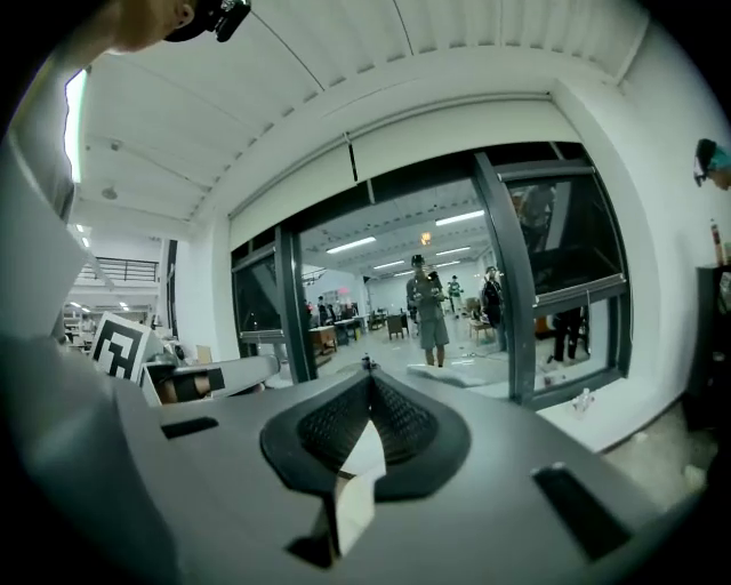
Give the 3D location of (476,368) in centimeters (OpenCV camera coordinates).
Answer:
(157.7, 121.9, 225.2)

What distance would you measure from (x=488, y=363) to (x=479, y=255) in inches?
115.65

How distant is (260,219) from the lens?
1435 mm

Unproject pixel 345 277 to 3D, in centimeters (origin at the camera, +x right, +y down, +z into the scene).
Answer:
(-80.0, -33.3, 492.2)

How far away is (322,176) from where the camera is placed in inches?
46.40

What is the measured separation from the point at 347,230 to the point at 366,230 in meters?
0.408

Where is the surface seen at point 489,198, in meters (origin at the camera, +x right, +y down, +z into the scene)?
(0.703, -0.547, 0.855)

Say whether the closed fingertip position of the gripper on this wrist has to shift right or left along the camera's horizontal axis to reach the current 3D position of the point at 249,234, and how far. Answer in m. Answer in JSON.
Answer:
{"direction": "left", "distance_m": 1.260}

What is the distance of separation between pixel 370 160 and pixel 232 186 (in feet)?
4.824

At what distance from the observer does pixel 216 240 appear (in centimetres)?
152.9

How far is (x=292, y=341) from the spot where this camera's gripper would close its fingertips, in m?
1.431

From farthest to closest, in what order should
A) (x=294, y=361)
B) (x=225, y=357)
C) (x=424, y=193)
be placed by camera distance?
(x=424, y=193) > (x=225, y=357) > (x=294, y=361)

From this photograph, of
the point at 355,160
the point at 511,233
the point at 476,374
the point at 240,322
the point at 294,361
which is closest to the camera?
the point at 511,233

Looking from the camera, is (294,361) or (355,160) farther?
(294,361)

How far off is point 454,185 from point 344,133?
6.820ft

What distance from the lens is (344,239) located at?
3944mm

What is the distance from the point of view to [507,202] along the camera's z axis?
772 mm

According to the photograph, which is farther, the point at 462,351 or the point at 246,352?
the point at 462,351

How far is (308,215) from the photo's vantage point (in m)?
1.566

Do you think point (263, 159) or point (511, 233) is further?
point (263, 159)

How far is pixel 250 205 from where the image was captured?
153.1 centimetres

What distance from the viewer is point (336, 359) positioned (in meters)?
3.932

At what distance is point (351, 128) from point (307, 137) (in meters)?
0.353

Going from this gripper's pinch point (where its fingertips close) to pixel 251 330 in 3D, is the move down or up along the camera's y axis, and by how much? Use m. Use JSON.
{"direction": "down", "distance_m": 0.401}

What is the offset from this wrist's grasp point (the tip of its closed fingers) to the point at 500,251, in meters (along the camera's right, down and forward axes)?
(0.794, -0.279, 0.802)

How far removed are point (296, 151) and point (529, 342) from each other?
2.127 meters

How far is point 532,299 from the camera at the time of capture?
28.64 inches
